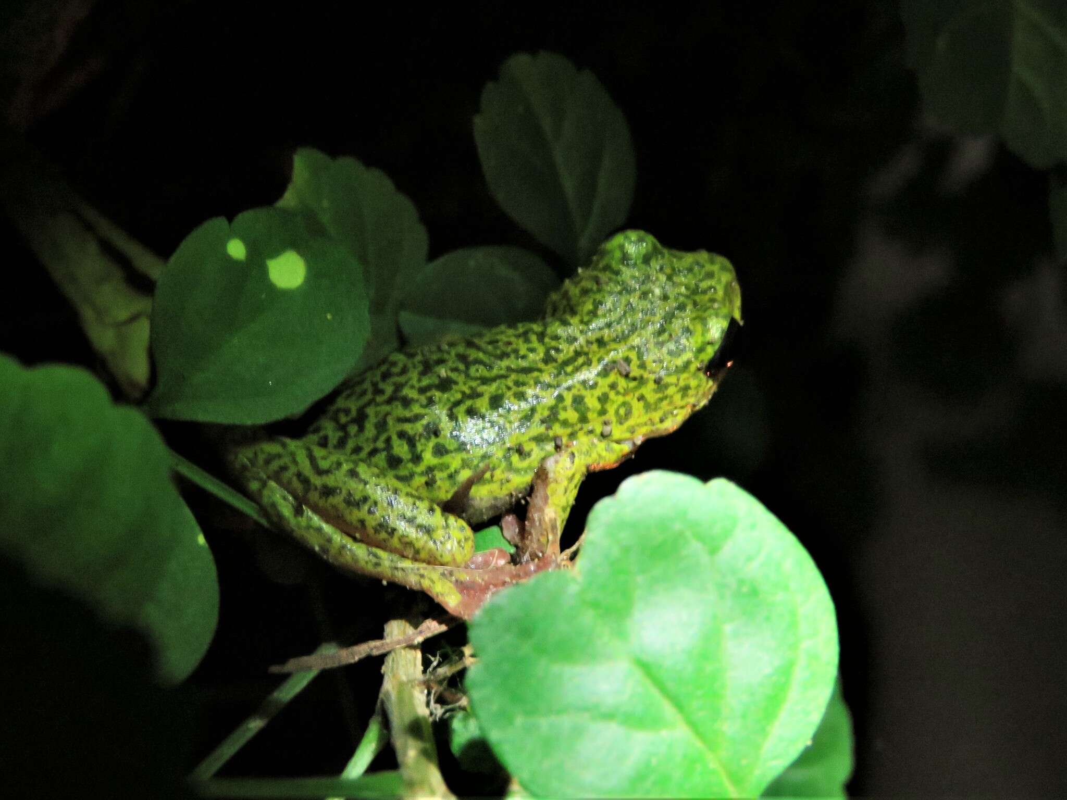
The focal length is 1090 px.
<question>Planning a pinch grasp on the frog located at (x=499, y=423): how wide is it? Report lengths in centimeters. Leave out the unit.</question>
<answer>2.0</answer>
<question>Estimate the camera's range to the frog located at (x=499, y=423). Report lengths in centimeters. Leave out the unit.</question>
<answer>8.9</answer>
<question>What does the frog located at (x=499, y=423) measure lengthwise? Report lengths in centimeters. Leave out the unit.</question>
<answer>4.1</answer>
